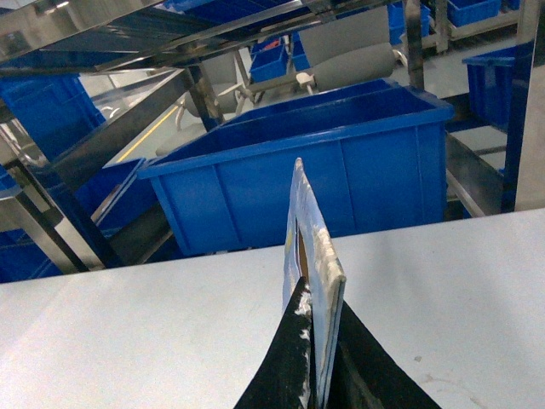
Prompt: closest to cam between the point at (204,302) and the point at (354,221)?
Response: the point at (204,302)

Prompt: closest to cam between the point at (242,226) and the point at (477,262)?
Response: the point at (477,262)

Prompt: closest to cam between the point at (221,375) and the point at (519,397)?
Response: the point at (519,397)

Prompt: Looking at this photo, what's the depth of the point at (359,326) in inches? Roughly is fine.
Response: approximately 3 inches

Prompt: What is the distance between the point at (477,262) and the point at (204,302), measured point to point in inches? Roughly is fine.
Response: approximately 13 inches

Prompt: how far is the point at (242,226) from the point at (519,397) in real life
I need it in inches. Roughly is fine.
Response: approximately 16 inches

